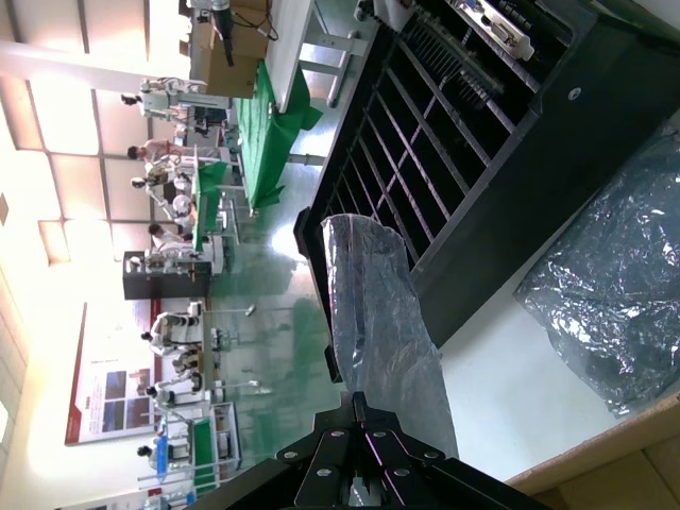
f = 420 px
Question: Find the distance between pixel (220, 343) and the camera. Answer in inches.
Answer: That's 309.8 inches.

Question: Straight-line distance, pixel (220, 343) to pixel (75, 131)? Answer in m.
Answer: I'd say 4.400 metres.

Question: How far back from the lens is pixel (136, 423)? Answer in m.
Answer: I'd say 7.294 metres.

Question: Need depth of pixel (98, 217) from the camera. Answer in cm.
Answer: The depth is 824.4 centimetres.

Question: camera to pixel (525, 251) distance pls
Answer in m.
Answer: Approximately 0.487 metres.

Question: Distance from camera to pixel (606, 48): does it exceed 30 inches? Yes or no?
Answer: no

